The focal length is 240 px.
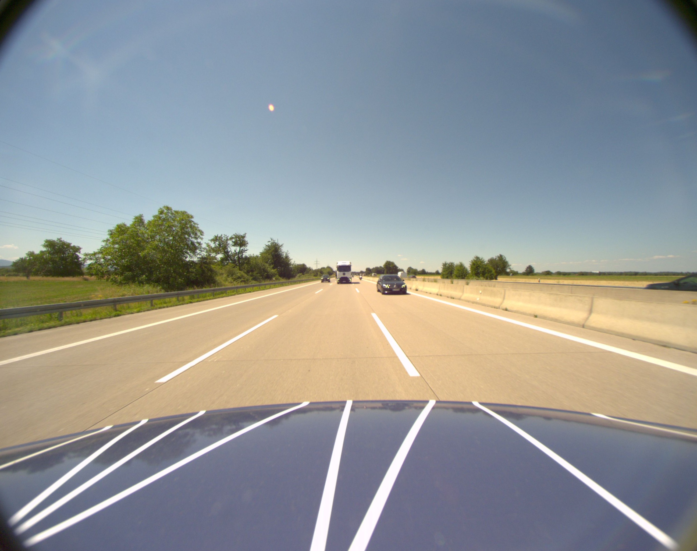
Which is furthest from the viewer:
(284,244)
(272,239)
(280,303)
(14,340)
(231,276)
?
(284,244)

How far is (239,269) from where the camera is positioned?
52051 millimetres

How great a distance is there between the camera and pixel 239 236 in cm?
4792

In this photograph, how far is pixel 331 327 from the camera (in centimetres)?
777

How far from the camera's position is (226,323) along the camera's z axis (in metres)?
8.94

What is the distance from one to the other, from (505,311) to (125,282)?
3669 cm

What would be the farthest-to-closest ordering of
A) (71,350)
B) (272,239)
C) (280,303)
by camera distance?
(272,239)
(280,303)
(71,350)

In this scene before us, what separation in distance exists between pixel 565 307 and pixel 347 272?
35554 millimetres

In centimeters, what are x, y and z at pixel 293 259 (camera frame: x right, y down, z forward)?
(-1679, -560, 7258)

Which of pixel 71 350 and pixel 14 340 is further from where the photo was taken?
pixel 14 340

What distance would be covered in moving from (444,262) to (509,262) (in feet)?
68.7

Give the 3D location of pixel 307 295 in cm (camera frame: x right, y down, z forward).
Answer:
(-343, 140, 1979)

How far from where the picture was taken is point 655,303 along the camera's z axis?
267 inches

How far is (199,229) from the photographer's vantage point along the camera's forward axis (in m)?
29.7

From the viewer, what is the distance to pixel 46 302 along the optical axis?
78.6 feet

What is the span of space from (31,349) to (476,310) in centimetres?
1410

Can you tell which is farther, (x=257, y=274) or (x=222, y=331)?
(x=257, y=274)

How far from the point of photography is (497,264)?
73608 mm

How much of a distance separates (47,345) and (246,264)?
158 ft

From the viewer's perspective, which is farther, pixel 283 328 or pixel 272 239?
pixel 272 239

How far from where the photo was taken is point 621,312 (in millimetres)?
5604

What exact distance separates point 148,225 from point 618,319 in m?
34.5

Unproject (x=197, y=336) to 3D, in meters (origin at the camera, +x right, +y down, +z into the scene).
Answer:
(-4.30, 1.65, 6.90)
